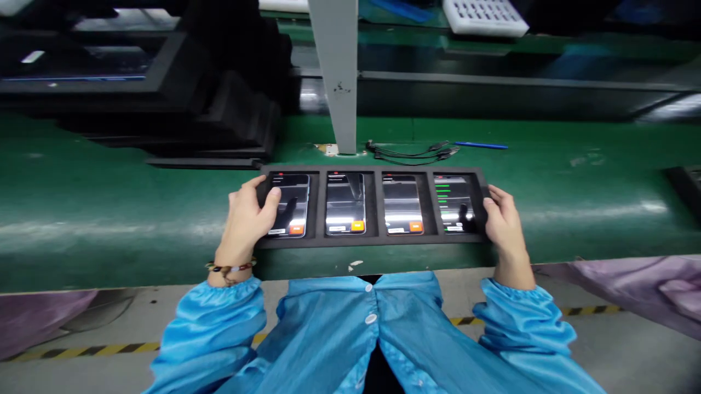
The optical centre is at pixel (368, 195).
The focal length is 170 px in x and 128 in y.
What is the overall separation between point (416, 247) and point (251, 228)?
307mm

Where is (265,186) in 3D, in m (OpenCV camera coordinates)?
(-0.212, -0.025, 0.351)

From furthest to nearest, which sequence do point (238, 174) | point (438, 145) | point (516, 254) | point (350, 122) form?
point (438, 145)
point (238, 174)
point (516, 254)
point (350, 122)

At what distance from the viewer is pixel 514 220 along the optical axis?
0.311 metres

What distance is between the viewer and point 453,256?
1.159 feet

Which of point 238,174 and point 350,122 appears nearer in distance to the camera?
point 350,122

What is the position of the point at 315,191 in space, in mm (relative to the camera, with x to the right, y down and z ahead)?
(-113, -10, 362)

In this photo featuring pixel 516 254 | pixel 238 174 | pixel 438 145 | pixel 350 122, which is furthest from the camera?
pixel 438 145

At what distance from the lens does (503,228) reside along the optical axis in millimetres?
300

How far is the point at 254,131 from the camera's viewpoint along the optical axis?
0.317m

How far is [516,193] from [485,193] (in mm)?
122

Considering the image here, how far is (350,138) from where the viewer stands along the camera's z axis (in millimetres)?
273

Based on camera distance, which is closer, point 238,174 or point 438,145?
point 238,174

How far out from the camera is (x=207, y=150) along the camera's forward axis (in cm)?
29.4

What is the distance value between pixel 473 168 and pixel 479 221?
0.532ft

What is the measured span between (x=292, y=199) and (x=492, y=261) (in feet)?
1.524

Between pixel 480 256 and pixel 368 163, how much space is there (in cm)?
36.0

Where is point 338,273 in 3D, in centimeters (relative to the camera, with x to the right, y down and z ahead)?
(-5.7, 19.9, 32.6)

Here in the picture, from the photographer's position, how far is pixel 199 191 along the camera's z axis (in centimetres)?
36.6

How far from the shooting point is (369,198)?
372mm

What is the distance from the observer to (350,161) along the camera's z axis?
0.405 m

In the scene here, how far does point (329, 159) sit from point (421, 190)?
23.6 centimetres
